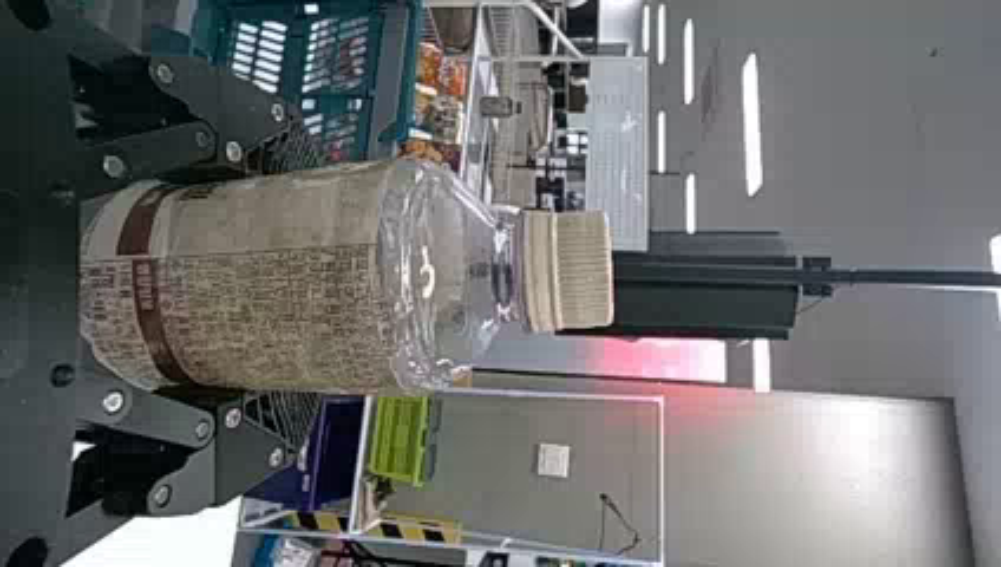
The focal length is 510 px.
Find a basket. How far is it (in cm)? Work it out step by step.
Location: (402, 457)
Edges: (374, 435), (433, 443)
Apparent size = sqrt((433 - 374)^2 + (443 - 435)^2) = 60 px
Real size: about 22.1 cm
Distance from the camera = focal length * real size / apparent size = 510 * 22.1 / 60 = 187.8 cm
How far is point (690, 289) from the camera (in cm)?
150.2
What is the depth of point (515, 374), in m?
2.275
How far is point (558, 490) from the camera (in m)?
2.104
